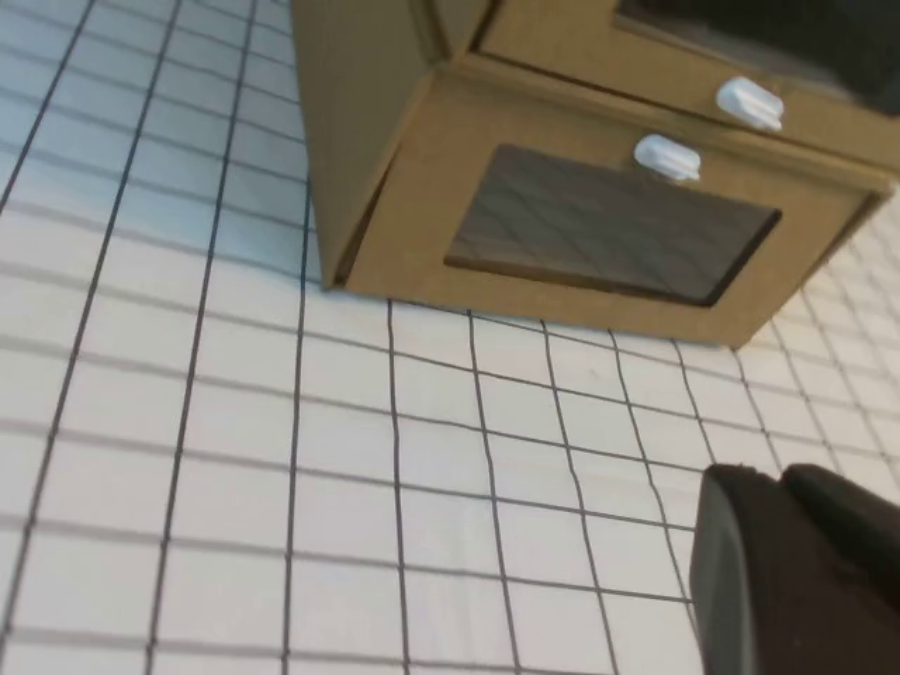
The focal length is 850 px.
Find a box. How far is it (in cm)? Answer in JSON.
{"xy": [480, 183], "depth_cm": 38.5}
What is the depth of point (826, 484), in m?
0.106
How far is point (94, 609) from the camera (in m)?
0.296
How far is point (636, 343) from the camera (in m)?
0.503
